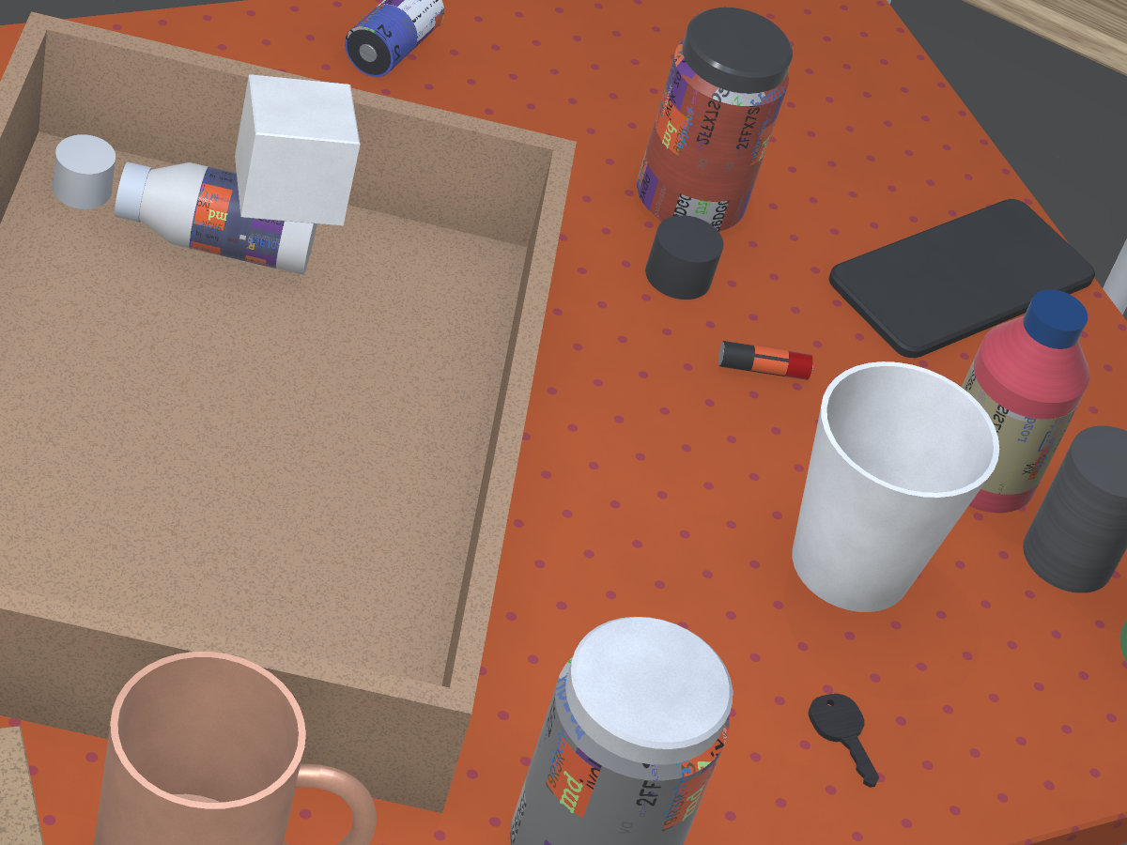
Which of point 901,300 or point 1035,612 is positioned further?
point 901,300

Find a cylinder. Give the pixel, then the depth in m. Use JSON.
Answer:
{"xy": [84, 172], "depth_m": 1.406}

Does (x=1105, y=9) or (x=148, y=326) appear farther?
(x=1105, y=9)

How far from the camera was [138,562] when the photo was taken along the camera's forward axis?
1264mm

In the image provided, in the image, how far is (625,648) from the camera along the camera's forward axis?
1.124 m

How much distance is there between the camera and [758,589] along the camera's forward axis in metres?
1.338

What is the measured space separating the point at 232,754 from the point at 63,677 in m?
0.084

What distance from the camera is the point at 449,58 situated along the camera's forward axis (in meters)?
1.581

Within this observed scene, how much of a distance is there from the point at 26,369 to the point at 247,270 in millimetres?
141

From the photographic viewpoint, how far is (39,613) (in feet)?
3.742

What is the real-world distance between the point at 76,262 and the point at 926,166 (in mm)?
525

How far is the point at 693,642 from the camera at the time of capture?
113.4cm

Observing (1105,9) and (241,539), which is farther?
(1105,9)

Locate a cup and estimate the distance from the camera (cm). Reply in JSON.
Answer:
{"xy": [901, 445], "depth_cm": 134.8}

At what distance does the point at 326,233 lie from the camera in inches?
57.08

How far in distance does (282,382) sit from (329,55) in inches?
10.88

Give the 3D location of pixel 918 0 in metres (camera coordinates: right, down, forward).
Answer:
(0.421, -0.501, 3.139)

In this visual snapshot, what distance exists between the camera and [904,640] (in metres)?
1.334

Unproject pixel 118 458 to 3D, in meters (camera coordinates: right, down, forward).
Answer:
(-0.220, 0.018, 1.307)
